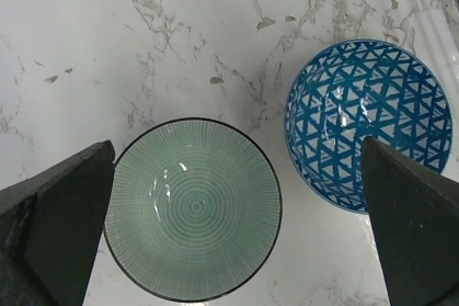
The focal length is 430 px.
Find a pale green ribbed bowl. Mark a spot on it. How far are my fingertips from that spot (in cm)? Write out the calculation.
Where the fingertips would meet: pixel (235, 149), depth ≈ 14.9 cm
Pale green ribbed bowl: pixel (194, 215), depth ≈ 31.0 cm
Ahead = object depth − fingertip depth = 31.0 − 14.9 = 16.1 cm
Right of the fingertips ≈ -3.2 cm
Down from the fingertips ≈ 6.8 cm
Distance = √(ahead² + right² + down²) = √(16.1² + (-3.2)² + 6.8²) = 17.8 cm
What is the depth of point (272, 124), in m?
0.340
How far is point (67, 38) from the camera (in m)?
0.335
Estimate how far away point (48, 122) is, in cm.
32.4
